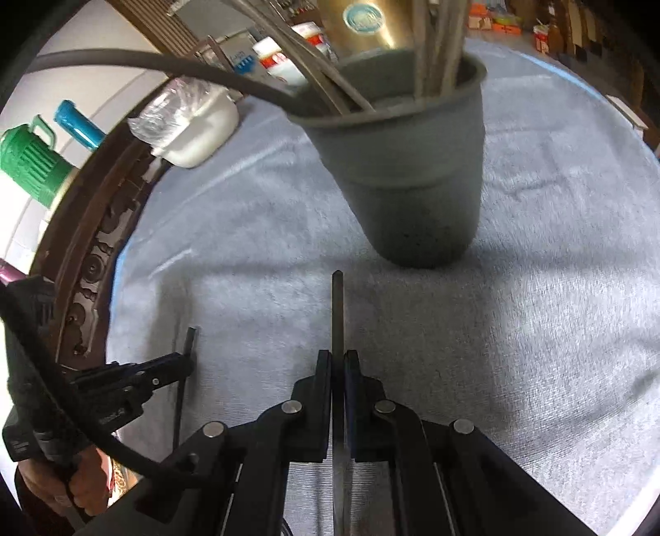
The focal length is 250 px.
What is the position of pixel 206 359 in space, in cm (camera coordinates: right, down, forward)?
(-10.5, 5.7, 18.6)

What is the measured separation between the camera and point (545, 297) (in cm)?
10.4

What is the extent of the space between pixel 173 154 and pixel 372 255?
1.324ft

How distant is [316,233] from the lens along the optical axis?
18.5 cm

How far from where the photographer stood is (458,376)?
0.113 m

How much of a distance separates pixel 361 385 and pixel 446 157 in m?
0.089

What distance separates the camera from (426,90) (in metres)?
0.077

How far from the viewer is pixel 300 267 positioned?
0.584ft

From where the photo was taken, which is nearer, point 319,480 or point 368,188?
point 368,188

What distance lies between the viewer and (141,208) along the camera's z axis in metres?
0.443

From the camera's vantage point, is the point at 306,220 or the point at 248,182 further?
the point at 248,182

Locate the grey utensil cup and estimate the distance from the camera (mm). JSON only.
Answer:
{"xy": [408, 177], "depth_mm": 79}

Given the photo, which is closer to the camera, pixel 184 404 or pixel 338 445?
pixel 338 445

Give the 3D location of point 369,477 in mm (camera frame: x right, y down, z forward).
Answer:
(19, 101, 109)

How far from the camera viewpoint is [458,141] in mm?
65

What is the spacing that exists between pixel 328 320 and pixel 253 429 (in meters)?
0.094

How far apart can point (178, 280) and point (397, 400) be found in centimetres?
25.1

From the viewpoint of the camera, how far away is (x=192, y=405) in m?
0.175

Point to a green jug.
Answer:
(29, 161)
